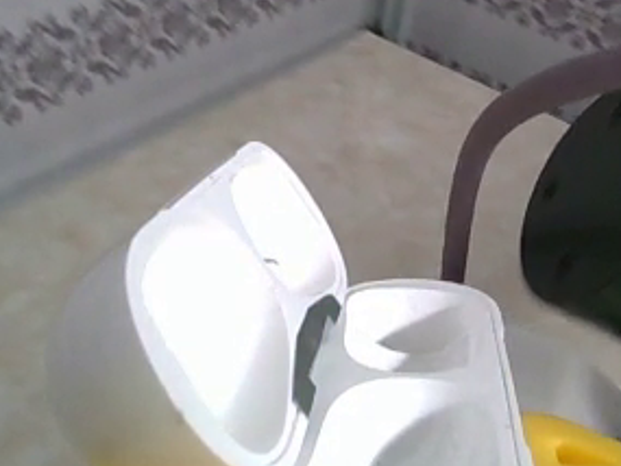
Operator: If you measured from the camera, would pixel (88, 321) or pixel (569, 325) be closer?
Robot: pixel (88, 321)
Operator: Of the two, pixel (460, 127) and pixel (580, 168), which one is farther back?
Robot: pixel (460, 127)
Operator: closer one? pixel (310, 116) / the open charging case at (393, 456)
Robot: the open charging case at (393, 456)
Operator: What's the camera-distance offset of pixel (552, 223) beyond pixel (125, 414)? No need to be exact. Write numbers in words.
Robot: five inches
